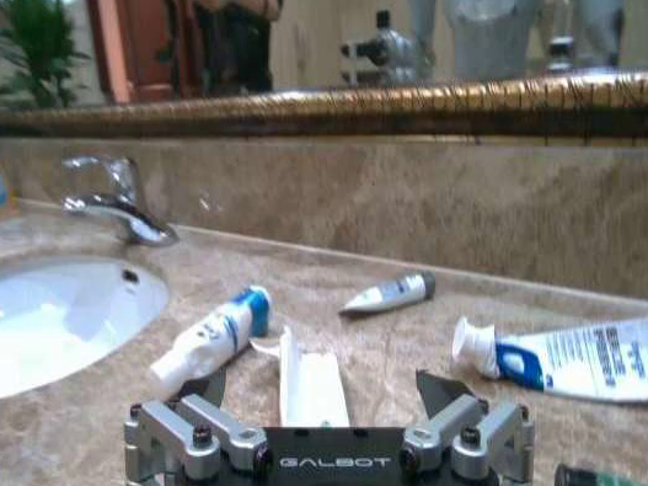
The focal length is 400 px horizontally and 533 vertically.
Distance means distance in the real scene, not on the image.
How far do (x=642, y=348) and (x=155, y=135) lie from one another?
2.427 feet

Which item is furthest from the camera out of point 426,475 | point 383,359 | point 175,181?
point 175,181

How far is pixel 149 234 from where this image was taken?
67.9 centimetres

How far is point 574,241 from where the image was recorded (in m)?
0.459

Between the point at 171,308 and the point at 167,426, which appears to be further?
the point at 171,308

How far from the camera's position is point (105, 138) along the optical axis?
0.815 m

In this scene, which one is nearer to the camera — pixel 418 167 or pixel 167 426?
pixel 167 426

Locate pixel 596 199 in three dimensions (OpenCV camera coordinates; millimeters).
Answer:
(290, -34, 442)

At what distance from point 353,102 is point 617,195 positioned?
30.2cm

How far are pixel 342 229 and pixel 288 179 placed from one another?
105 mm

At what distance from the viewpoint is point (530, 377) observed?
13.39 inches

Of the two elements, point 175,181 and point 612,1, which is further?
point 612,1

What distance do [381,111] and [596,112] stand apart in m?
0.227

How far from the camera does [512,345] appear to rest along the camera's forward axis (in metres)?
0.363

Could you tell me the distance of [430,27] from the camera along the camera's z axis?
135.1 cm

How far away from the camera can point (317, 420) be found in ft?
0.993

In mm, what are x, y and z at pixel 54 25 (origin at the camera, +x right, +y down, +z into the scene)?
(-808, -490, 1158)

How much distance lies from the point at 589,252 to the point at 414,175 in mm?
203

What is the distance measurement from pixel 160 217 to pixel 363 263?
44.0 cm

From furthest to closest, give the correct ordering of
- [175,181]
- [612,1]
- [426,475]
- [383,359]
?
[612,1] > [175,181] > [383,359] > [426,475]

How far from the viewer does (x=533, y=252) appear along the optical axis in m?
0.481

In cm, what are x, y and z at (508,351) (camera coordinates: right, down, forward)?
(16.0, 7.1, 35.7)

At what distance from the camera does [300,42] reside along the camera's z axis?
8.688 ft
